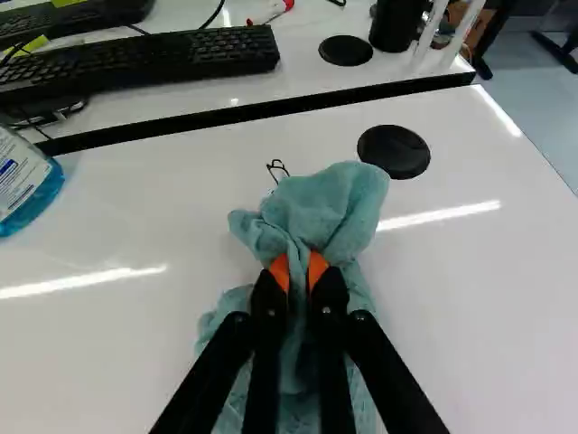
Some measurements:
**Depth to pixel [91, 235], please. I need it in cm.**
It's 22.6 cm away.

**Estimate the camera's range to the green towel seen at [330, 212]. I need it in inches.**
I'd say 6.6 in.

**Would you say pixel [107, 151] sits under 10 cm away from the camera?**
No.

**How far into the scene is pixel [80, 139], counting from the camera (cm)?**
Close to 28.5 cm.

